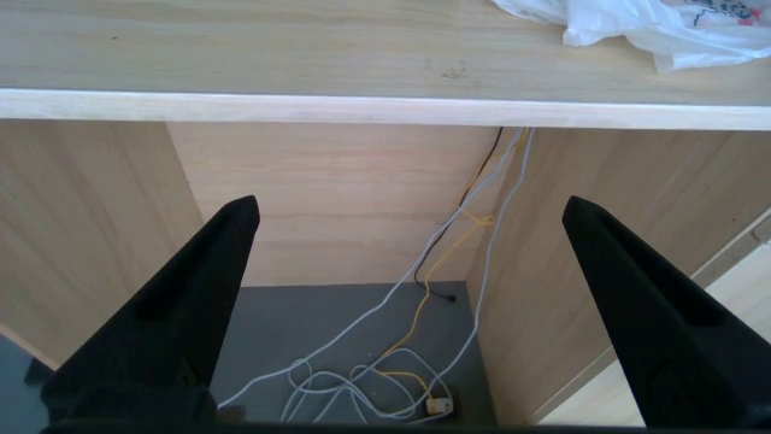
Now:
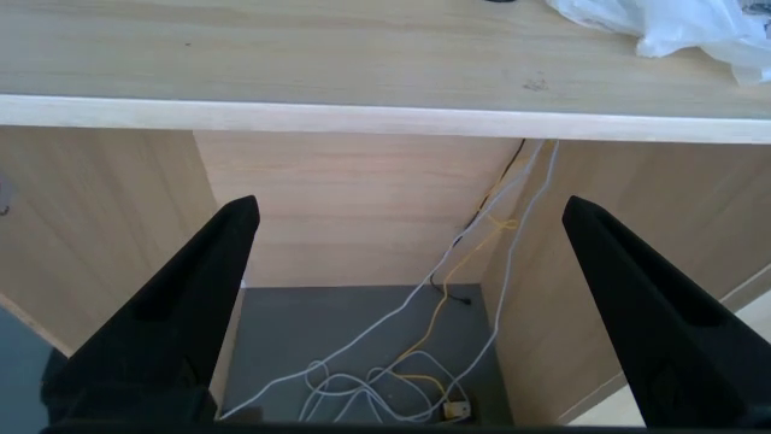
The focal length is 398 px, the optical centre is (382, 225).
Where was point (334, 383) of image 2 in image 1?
[317, 381]
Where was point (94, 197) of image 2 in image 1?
[57, 193]
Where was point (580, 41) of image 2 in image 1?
[510, 31]
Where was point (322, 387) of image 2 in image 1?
[305, 385]
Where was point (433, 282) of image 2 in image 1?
[417, 280]
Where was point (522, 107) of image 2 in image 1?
[436, 95]
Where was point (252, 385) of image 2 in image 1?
[235, 382]
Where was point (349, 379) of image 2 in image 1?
[333, 376]
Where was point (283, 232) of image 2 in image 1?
[265, 230]
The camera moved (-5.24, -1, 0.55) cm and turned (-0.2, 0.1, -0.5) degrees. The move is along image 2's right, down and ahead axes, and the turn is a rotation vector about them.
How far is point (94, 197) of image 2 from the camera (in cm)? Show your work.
In image 1: (57, 193)
Lens distortion: small
With the camera's turn undone = (57, 193) rotated by (0.2, -0.1, 0.5) degrees = (56, 189)
Parallax in x = 56 - 94 = -38 px
Pixels from centre = 56 - 382 = -326 px
Depth = (focal length * move right - pixels from centre * move ahead) / parallax = (398 * (-5.24) - (-326) * 0.55) / (-38) = (-2085.52 - (-179.3)) / (-38) = -1906.22 / (-38) = 50.2 cm
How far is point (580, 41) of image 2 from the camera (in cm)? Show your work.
In image 1: (510, 31)
Lens distortion: small
With the camera's turn undone = (510, 31) rotated by (0.2, -0.1, 0.5) degrees = (511, 31)
Parallax in x = 511 - 580 = -69 px
Pixels from centre = 511 - 382 = 129 px
Depth = (focal length * move right - pixels from centre * move ahead) / parallax = (398 * (-5.24) - 129 * 0.55) / (-69) = (-2085.52 - 70.95) / (-69) = -2156.47 / (-69) = 31.3 cm
